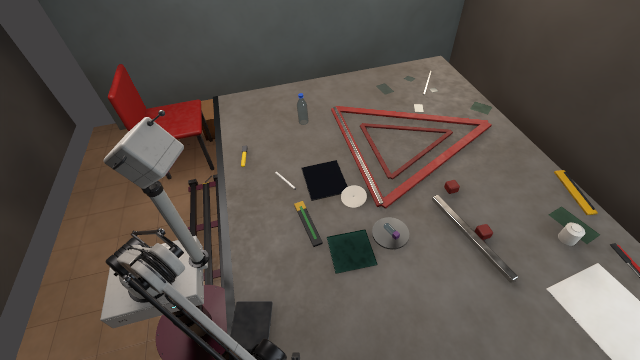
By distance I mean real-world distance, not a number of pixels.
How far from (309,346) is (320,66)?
300.2cm

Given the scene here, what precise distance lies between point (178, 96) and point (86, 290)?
201.0cm

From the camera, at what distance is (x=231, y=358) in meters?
1.29

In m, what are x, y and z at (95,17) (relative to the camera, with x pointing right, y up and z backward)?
(-1.889, 1.368, -2.790)

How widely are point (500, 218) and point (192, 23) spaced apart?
2943mm

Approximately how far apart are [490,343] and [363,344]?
49.0 centimetres

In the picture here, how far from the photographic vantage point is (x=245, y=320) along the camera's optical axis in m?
1.37

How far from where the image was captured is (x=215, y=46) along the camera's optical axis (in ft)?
10.51

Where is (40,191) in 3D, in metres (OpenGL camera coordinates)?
(-2.440, -0.100, -2.894)

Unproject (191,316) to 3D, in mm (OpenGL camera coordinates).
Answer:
(-360, -382, -929)

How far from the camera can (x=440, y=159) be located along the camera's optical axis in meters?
1.94

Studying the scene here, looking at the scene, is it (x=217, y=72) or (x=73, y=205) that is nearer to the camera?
(x=73, y=205)

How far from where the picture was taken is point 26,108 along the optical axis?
2.95m

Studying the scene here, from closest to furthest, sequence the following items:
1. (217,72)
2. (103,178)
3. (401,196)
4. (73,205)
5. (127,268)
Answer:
1. (127,268)
2. (401,196)
3. (73,205)
4. (103,178)
5. (217,72)

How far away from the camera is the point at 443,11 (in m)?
3.53

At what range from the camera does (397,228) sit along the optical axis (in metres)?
1.65

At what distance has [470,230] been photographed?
1.59 m

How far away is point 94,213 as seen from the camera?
281.9 cm

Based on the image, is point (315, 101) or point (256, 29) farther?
point (256, 29)

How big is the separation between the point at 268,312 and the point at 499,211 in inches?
48.79

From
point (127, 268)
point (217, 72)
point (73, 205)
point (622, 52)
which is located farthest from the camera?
point (217, 72)

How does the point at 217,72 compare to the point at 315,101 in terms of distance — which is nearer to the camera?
the point at 315,101

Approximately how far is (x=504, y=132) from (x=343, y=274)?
1416mm
